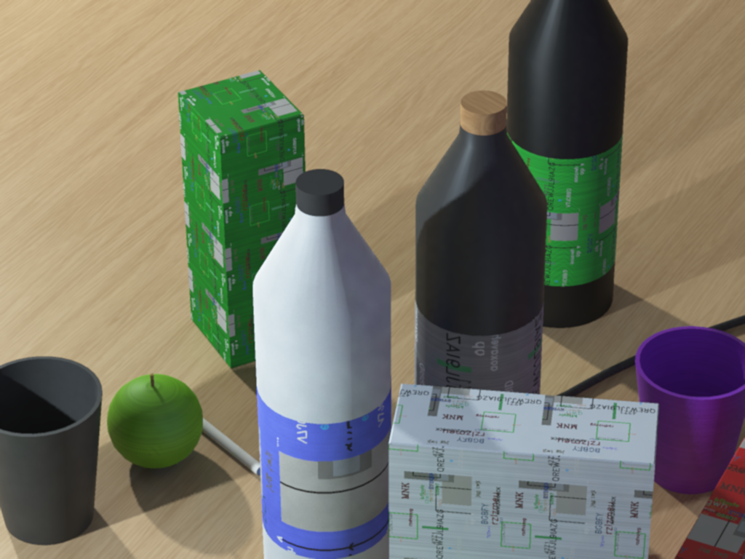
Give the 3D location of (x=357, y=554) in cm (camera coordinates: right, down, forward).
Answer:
(-1.0, 18.4, 169.4)

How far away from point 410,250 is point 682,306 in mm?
226

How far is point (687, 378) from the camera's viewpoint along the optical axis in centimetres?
182.5

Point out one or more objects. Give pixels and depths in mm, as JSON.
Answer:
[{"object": "box", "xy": [236, 199], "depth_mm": 1843}, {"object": "bottle", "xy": [324, 383], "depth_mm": 1605}]

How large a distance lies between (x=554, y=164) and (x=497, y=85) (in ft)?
1.298

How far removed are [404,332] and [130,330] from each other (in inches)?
8.38

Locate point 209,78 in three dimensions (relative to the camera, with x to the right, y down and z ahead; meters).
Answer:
(-0.147, -0.180, 2.280)

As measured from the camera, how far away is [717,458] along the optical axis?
178.4 centimetres

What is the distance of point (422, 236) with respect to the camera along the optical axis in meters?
1.684

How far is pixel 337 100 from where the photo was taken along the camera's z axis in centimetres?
224.7

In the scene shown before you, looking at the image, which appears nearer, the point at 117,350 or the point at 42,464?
the point at 42,464

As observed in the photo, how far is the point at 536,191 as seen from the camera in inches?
66.01

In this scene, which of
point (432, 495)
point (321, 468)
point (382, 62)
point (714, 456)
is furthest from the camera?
point (382, 62)

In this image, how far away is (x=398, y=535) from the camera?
154.9 cm

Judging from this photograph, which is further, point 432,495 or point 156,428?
point 156,428

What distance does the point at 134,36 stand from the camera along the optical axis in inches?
92.24

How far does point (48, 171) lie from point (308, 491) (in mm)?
597

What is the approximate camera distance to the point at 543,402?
1538 millimetres
